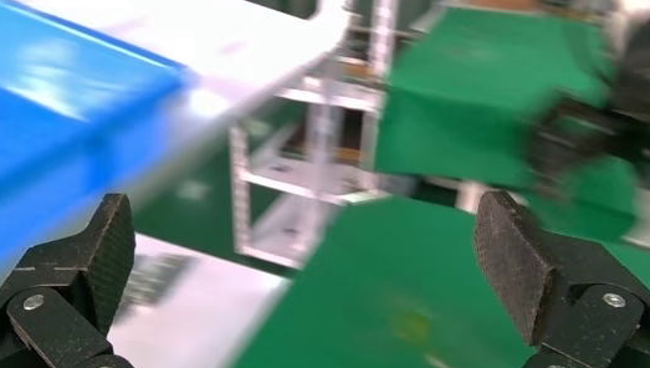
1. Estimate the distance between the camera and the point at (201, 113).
1.4 feet
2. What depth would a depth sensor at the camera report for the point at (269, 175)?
6.7 feet
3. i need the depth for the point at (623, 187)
4.7 feet
